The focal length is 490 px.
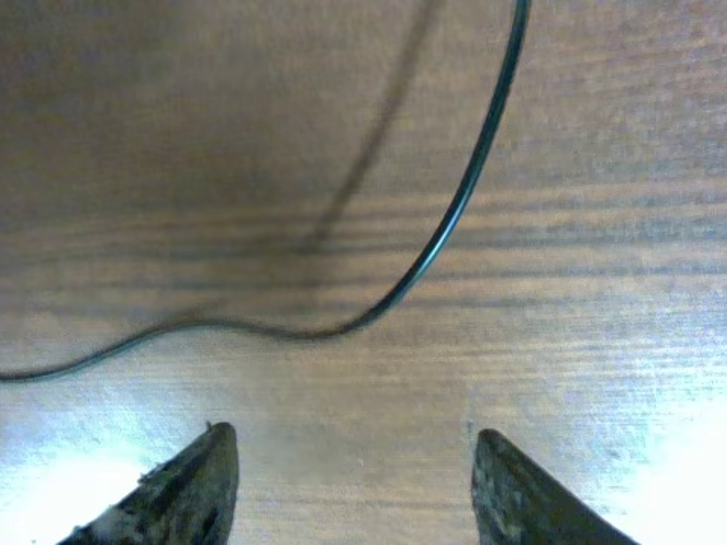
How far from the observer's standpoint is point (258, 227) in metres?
0.173

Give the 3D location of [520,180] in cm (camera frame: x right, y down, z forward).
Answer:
(4.9, -2.9, 15.4)

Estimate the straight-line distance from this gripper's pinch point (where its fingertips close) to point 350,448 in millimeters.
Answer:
81

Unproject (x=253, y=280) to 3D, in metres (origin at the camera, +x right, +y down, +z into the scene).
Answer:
(-0.039, 0.003, 0.174)

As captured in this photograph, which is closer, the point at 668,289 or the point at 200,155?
the point at 668,289

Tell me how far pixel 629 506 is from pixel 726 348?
5.7cm

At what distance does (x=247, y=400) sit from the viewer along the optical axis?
178 millimetres

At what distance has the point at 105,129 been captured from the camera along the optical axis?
0.598 ft

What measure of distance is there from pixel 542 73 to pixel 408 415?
0.386 feet

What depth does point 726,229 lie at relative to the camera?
14.3cm

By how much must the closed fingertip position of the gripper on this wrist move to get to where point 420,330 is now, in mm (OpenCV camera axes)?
(20, -15, 69)

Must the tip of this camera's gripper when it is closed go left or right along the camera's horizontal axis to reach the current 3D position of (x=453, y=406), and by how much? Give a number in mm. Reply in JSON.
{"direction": "right", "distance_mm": 31}

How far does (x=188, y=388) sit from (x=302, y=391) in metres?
0.045

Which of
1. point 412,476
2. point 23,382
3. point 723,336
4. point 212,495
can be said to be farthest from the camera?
point 23,382

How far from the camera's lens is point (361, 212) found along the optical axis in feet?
0.541

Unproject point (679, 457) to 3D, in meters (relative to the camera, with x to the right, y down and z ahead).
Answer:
(0.097, 0.057, 0.150)

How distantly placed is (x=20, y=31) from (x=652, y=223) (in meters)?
0.237

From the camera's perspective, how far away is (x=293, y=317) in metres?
0.172

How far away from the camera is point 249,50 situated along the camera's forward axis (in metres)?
0.169

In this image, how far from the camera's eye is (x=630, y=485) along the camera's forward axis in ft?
0.503

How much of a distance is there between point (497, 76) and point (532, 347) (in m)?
0.086

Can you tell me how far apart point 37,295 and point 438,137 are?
6.57 inches

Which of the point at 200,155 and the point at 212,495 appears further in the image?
the point at 200,155

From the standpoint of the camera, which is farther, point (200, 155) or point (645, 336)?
point (200, 155)

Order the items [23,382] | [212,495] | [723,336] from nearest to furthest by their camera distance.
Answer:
[212,495], [723,336], [23,382]

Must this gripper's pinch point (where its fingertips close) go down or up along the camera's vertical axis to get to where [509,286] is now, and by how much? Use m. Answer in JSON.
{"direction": "up", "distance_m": 0.030}

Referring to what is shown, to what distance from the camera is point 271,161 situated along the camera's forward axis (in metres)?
0.170
